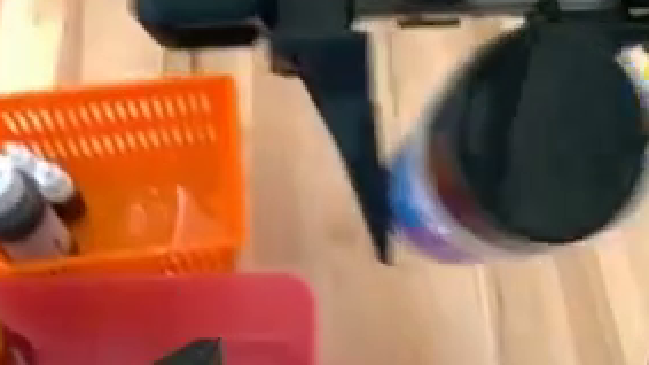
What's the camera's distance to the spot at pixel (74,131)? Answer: 45 cm.
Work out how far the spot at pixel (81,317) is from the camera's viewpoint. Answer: 39 cm.
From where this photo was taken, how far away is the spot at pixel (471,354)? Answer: 40 cm.
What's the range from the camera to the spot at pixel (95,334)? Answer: 40 cm.
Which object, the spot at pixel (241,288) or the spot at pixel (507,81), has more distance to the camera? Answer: The spot at pixel (241,288).
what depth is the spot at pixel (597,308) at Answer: 42 cm.
